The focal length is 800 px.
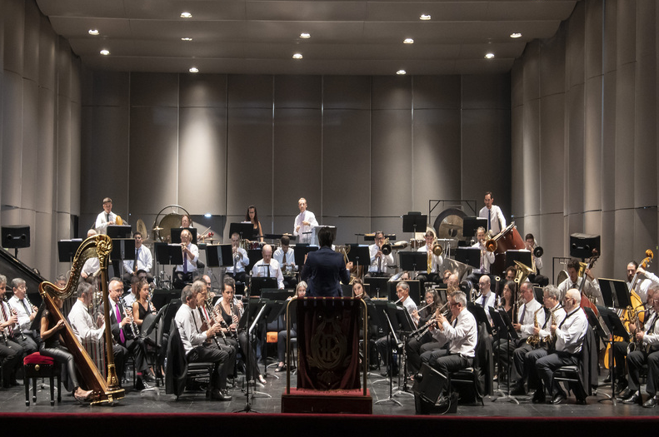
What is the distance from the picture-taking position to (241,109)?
63.1 feet

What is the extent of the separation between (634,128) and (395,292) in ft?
14.1

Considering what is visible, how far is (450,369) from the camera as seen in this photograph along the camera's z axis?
8.32 meters

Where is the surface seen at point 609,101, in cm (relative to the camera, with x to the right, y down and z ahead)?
(442, -186, 1269)

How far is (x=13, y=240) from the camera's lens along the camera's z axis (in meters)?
12.3

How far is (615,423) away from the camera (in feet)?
22.2

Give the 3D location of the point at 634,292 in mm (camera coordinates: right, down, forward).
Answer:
(3820, 928, 10131)

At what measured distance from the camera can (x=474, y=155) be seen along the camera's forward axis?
19.2 m

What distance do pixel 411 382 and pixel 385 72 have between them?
35.1 feet

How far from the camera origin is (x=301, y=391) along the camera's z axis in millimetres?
7384

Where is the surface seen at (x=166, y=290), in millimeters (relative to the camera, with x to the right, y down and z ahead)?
(-2061, 914, 10115)

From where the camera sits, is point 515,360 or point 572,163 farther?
point 572,163

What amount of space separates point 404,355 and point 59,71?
1036 centimetres

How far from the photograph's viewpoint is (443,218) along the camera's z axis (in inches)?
726

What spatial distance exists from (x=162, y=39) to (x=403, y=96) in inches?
239

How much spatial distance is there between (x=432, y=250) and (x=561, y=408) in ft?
22.0

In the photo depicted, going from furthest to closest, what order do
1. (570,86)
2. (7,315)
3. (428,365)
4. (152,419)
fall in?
(570,86) > (7,315) > (428,365) > (152,419)

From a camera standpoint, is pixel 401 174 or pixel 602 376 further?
pixel 401 174

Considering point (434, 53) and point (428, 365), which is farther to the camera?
point (434, 53)

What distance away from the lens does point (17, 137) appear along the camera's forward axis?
1363 cm

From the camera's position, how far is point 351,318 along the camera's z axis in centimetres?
739

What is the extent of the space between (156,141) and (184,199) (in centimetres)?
152

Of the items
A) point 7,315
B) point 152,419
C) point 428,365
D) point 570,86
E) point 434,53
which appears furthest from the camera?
point 434,53
